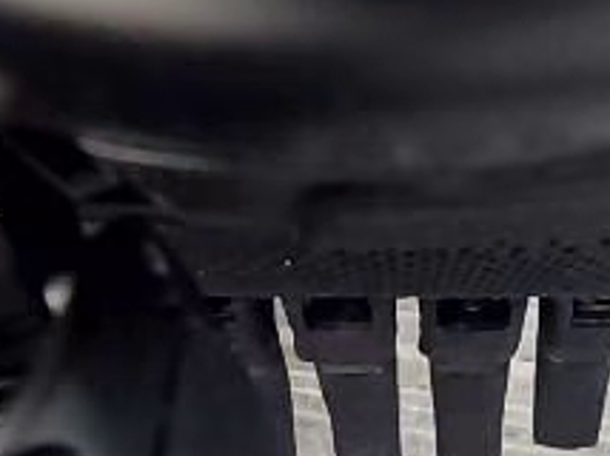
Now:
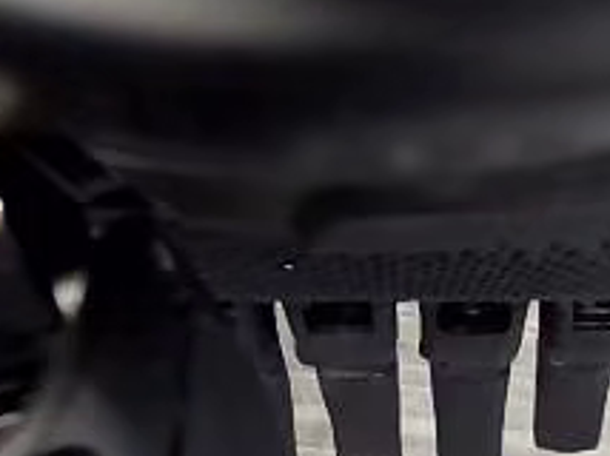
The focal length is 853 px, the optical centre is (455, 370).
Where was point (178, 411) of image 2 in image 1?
on the gripper
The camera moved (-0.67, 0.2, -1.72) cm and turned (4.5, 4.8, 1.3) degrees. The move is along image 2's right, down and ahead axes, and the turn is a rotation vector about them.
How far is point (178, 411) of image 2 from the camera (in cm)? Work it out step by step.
Same point in image 1: it moves with the camera, so can't triangulate
Depth ≈ 6.2 cm
